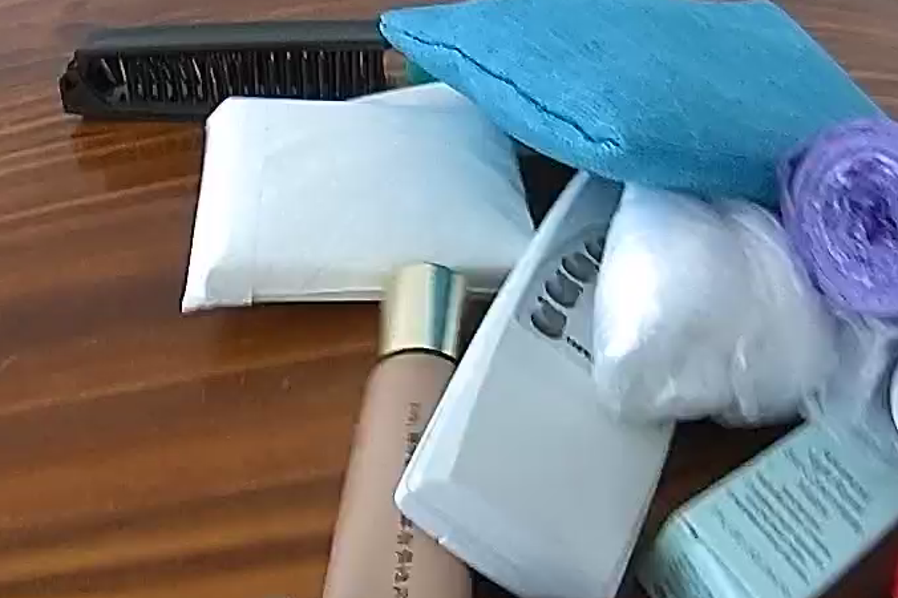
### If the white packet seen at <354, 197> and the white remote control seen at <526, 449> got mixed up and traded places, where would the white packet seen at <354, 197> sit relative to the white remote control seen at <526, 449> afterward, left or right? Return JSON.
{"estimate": "right"}

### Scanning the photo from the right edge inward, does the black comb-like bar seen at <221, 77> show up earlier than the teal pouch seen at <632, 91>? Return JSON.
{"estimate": "no"}

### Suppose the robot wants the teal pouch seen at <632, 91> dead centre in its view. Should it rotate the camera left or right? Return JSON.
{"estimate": "right"}

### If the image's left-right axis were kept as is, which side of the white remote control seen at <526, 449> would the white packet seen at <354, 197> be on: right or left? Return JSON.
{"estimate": "left"}

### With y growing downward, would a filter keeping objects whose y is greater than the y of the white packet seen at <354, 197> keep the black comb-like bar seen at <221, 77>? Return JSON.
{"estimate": "no"}

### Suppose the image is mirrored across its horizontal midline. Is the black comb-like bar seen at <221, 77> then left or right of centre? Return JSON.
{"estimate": "left"}

